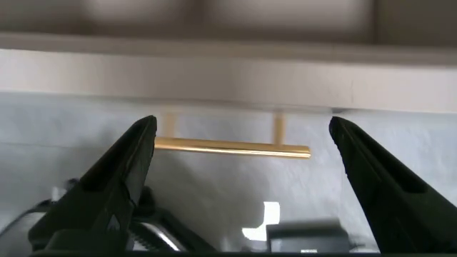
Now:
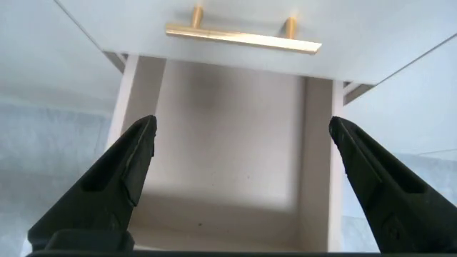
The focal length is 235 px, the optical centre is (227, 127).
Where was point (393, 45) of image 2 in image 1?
out of view
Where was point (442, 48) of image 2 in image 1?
out of view
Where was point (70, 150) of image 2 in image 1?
[32, 112]
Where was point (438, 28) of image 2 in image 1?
out of view
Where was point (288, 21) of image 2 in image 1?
moved
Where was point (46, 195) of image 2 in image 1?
[15, 169]
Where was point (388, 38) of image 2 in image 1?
out of view
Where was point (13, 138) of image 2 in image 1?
out of view
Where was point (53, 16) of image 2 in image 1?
out of view
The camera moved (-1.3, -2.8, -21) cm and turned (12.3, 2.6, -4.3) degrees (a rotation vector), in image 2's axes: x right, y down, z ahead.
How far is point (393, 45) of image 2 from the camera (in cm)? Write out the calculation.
In image 1: out of view, so can't triangulate
Depth by eye: about 23.8 cm
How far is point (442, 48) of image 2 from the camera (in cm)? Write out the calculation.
In image 1: out of view, so can't triangulate
Depth by eye: about 23.9 cm
